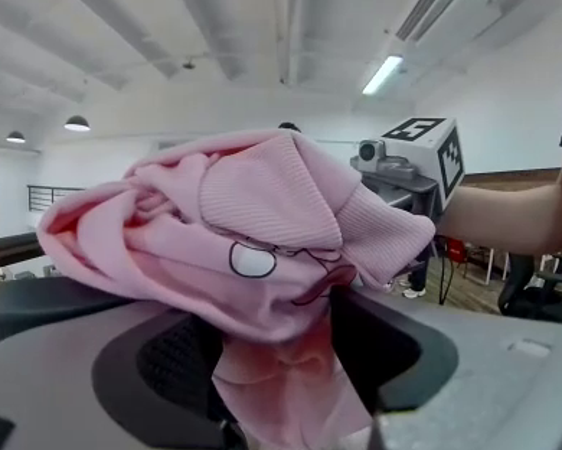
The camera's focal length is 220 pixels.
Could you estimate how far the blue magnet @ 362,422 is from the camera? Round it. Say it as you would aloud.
Not in frame.
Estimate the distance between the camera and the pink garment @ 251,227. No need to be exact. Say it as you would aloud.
Ninety-two millimetres.
